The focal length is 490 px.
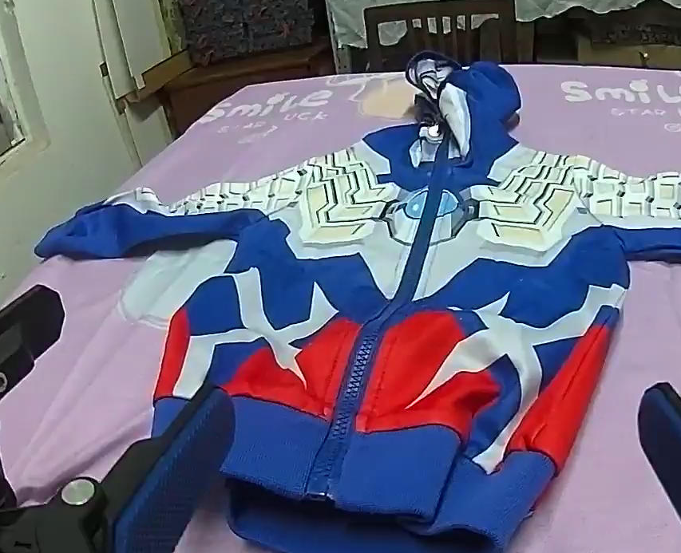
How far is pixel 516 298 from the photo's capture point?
33.7 centimetres

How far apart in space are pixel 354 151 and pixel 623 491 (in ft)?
1.471

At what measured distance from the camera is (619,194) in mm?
399

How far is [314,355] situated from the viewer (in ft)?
0.892

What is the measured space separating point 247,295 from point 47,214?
1.213 m

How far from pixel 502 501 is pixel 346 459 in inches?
3.00

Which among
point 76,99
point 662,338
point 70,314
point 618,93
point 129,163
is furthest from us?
point 129,163

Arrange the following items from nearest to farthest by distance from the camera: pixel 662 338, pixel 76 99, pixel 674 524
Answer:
pixel 674 524 < pixel 662 338 < pixel 76 99

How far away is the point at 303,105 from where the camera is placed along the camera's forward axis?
0.757 metres

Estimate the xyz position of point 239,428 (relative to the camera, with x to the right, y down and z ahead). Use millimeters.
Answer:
(-52, 75, 233)

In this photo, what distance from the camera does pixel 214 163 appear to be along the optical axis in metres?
0.655

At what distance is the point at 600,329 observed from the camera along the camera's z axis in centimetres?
24.4

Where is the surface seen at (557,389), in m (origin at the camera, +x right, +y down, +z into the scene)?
(0.103, 0.057, 0.217)

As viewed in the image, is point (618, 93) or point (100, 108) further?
point (100, 108)

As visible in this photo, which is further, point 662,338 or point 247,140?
point 247,140

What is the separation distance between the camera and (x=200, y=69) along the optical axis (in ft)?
5.251

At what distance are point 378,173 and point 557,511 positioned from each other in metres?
0.387

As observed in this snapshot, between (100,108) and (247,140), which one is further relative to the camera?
(100,108)

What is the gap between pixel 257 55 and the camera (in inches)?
60.20

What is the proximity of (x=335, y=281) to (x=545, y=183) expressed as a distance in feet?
0.762

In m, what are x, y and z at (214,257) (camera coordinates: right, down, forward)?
(-0.122, -0.017, 0.462)

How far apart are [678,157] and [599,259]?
0.260 metres

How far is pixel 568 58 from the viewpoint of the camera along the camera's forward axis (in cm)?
118.5
